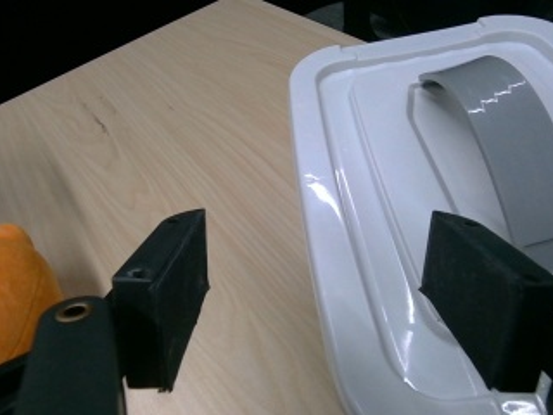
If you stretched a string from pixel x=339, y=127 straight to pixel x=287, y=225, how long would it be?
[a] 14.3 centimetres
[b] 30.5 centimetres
[a]
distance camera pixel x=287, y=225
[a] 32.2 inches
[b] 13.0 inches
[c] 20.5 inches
[b]
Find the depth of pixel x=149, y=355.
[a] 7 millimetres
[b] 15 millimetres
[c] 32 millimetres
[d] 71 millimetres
[d]
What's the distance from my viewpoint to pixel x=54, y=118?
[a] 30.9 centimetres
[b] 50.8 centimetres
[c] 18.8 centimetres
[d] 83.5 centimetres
[b]
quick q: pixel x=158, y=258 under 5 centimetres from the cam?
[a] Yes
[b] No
[b]
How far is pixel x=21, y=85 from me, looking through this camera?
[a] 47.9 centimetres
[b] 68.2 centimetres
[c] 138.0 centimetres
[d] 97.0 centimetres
[b]
